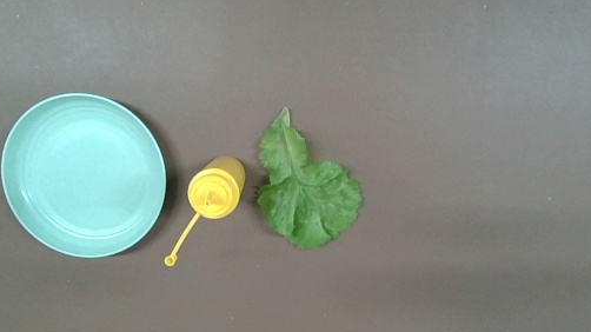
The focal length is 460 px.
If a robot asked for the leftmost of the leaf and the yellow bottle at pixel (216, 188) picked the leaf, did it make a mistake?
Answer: Yes
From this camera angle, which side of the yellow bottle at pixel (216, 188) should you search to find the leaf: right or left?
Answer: Right
